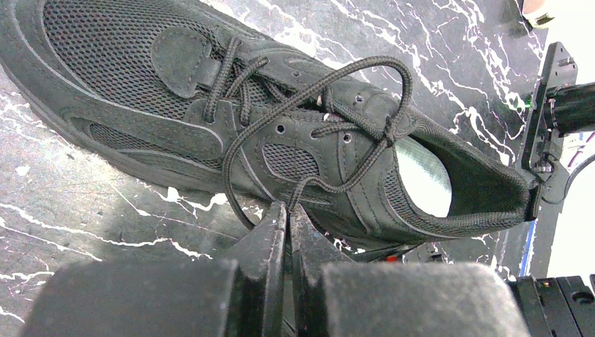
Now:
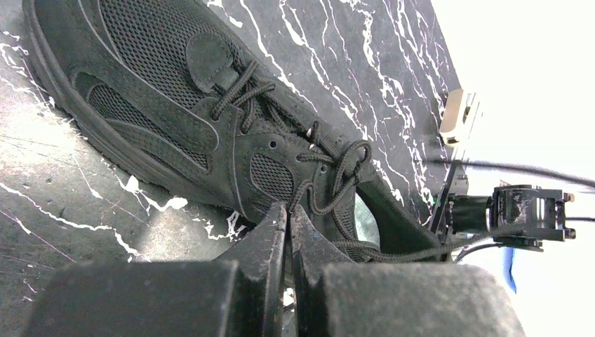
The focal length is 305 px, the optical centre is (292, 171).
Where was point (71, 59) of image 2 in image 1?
[57, 108]
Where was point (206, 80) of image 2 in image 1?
[186, 83]
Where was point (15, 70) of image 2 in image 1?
[35, 125]
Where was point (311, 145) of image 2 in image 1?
[326, 115]
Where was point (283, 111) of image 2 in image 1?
[284, 85]
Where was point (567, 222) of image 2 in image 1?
out of view
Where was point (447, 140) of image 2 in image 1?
[536, 21]
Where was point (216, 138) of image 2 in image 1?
[218, 141]
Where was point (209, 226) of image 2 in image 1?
[259, 211]
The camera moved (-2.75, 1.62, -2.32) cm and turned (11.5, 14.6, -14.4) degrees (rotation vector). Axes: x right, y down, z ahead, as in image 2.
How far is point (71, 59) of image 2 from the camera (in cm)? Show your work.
In image 1: (57, 108)
Lens distortion: small
With the camera's turn undone = (57, 108) rotated by (-11.5, -14.6, 14.4) degrees = (-60, 82)
Disparity in x = -60 − 71 = -131 px
Pixels from centre = -60 − 292 = -352 px
Depth = (focal length × move right − pixels from centre × move ahead) ÷ disparity = (305 × (-2.75) − (-352) × (-2.32)) ÷ (-131) = (-838.75 − 816.64) ÷ (-131) = -1655.39 ÷ (-131) = 12.6 cm
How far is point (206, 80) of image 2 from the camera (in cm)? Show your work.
In image 1: (186, 83)
Lens distortion: small
With the camera's turn undone = (186, 83) rotated by (-11.5, -14.6, 14.4) degrees = (118, 105)
Disparity in x = 118 − 206 = -88 px
Pixels from centre = 118 − 292 = -174 px
Depth = (focal length × move right − pixels from centre × move ahead) ÷ disparity = (305 × (-2.75) − (-174) × (-2.32)) ÷ (-88) = (-838.75 − 403.68) ÷ (-88) = -1242.43 ÷ (-88) = 14.1 cm
